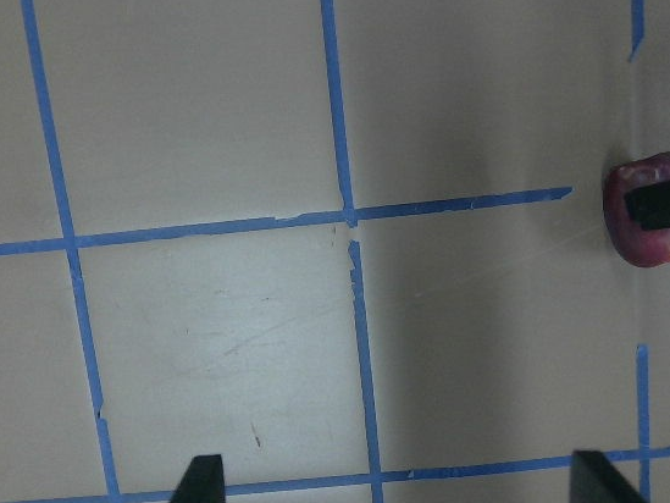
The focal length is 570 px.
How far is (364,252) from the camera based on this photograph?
0.478 metres

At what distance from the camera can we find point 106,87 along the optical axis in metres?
0.467

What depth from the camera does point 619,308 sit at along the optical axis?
1.557 feet

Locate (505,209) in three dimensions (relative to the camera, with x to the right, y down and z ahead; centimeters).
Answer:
(14.2, -3.5, 46.7)

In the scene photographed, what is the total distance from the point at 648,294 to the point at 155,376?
1.413 feet

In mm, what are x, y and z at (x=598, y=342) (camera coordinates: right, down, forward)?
(227, 78, 479)

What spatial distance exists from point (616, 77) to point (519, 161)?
0.100 metres

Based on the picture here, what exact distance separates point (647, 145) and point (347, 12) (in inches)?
10.43

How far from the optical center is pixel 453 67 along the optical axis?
0.453 metres

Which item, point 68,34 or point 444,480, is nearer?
point 68,34

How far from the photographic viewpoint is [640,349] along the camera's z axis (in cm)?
47.9

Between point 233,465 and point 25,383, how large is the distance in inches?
7.82

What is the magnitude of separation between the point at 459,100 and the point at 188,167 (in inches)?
8.99

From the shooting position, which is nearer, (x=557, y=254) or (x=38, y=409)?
(x=557, y=254)

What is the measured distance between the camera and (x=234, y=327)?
49.2 centimetres

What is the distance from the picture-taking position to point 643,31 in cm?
44.3

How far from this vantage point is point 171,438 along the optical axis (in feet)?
1.670

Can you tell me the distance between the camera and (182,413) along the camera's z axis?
505 mm

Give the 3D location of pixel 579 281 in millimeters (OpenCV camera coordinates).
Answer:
(206, 25, 473)

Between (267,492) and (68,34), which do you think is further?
(267,492)

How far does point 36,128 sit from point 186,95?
128mm
